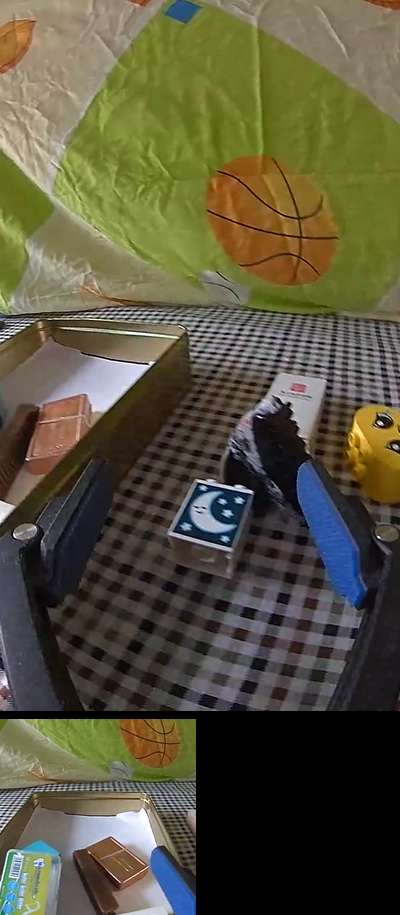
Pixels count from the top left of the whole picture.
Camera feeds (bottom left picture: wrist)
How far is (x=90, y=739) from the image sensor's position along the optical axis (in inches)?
15.66

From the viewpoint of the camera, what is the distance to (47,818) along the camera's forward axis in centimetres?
31.1

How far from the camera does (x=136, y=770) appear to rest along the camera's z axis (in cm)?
45.2

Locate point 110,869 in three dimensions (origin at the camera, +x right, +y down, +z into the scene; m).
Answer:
(0.014, 0.058, 0.206)

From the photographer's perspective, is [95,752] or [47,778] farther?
[47,778]

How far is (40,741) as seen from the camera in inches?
15.71

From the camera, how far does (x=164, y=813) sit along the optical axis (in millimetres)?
354

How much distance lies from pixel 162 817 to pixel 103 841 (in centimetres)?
14.9

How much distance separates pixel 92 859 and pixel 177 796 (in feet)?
0.96

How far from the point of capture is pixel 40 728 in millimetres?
378

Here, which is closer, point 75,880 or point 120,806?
point 75,880

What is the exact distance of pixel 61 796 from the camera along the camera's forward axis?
0.33 meters

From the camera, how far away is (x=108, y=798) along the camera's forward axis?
0.32 metres

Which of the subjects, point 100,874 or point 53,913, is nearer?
point 53,913

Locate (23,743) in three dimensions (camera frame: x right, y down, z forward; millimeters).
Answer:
(-169, -167, 396)

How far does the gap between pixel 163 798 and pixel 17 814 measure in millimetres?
305

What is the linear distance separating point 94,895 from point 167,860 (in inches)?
3.66
